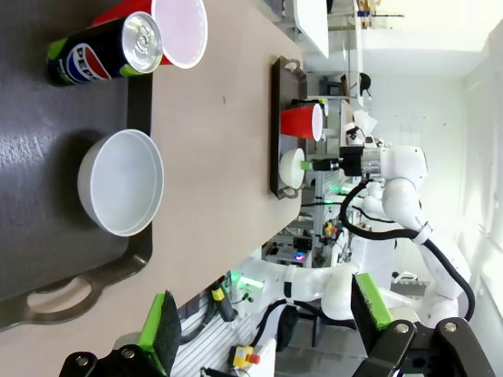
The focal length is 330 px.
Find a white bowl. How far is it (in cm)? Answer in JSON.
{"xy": [120, 179], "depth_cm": 36.6}
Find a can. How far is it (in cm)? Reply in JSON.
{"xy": [120, 48], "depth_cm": 22.6}
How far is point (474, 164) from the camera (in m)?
3.456
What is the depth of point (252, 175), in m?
0.769
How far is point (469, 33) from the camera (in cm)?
306.4
